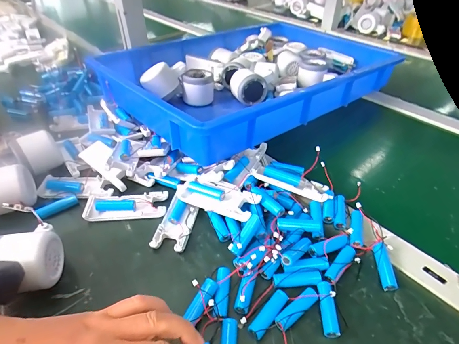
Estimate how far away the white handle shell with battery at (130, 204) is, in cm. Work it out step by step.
Opposite edges: (82, 213), (166, 207)
Real span ~ 11.3 cm
Span in the image = sqrt((166 - 82)**2 + (213 - 207)**2) = 84 px
Focal length ~ 300 px
Distance from the camera = focal length * real span / span in the image = 300 * 11.3 / 84 = 40.4 cm
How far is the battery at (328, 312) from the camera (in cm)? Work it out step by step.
Opposite edges: (324, 281), (332, 338)
Real span ~ 5.6 cm
Span in the image = sqrt((332 - 324)**2 + (338 - 281)**2) = 58 px
Distance from the camera = focal length * real span / span in the image = 300 * 5.6 / 58 = 29.0 cm
